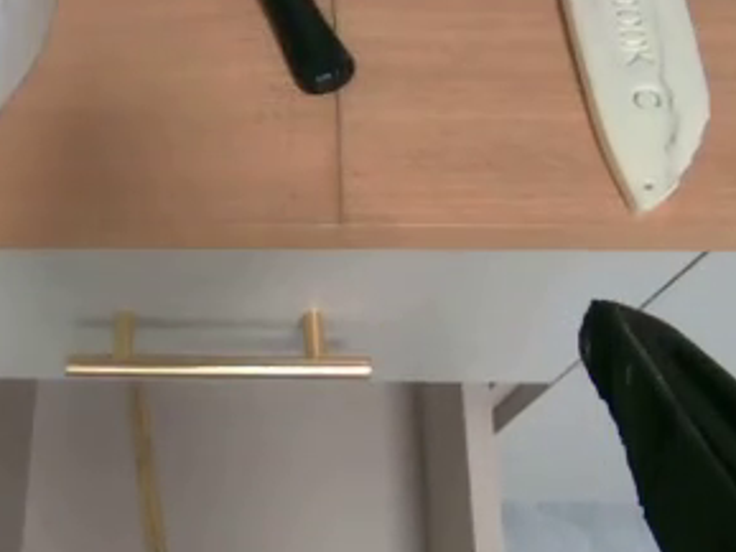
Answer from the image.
Give me the range from the camera to the knife at (625, 39).
Close to 0.343 m.

What depth would a depth sensor at the camera report for the surface at (525, 265)?
The depth is 0.326 m.

Determine the distance from the surface at (235, 532) to the knife at (625, 39).
I get 0.462 m.

Does the surface at (182, 474) or the surface at (589, 85) sit farther from the camera?
That's the surface at (182, 474).

What's the distance from my viewpoint to the surface at (1, 461)?
Looks like 0.551 m.

Tell me how far into the scene the surface at (235, 532) sits, measured from the camera.
Somewhere near 0.640 m.

